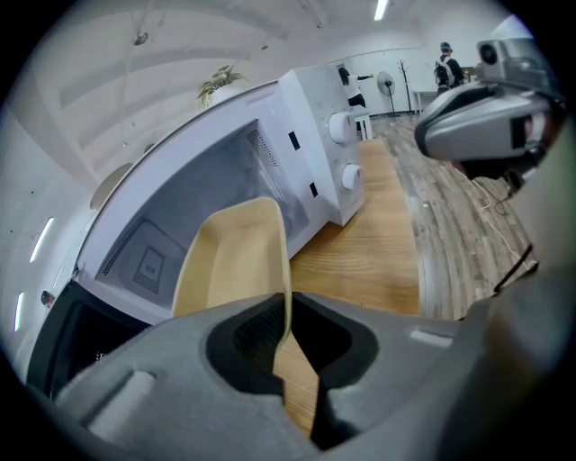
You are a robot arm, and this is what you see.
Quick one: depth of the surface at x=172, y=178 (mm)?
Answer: The surface at x=172, y=178 sits about 111mm away.
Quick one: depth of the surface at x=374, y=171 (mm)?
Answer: The surface at x=374, y=171 sits about 332mm away.
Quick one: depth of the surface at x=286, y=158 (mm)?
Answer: The surface at x=286, y=158 sits about 166mm away.
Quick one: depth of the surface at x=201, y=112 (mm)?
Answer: The surface at x=201, y=112 sits about 93mm away.
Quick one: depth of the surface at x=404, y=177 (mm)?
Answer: The surface at x=404, y=177 sits about 1269mm away.
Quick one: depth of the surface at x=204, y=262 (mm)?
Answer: The surface at x=204, y=262 sits about 156mm away.
